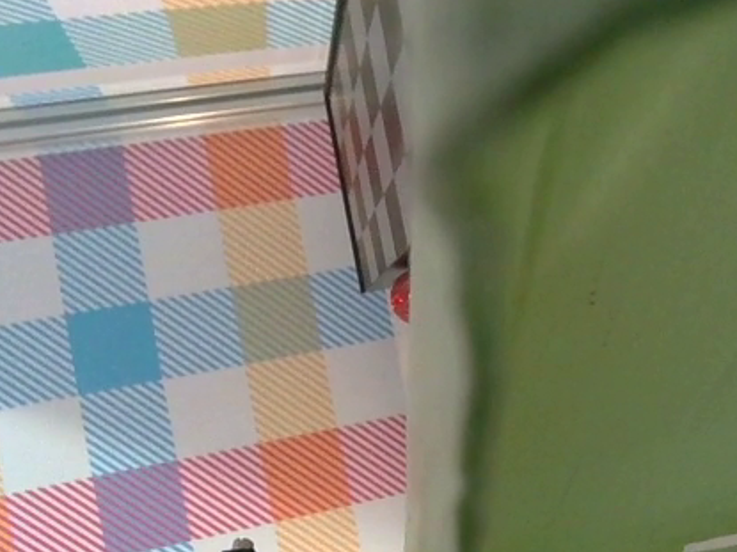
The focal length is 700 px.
The distance from the camera to point (x=7, y=345) is 744 mm.
A string stretched from point (x=340, y=291) to point (x=16, y=119) would measure 379 mm.
Point (x=16, y=119) sits 757 mm from the camera.
Seen from the camera, point (x=59, y=94) lies at a depth of 746 mm.
From where the picture was taken, point (x=340, y=291) is about 792 mm away.
The distance between the lens and point (x=274, y=244) is 793 mm.
Point (x=316, y=345) has a depth from the camera of 778 mm.
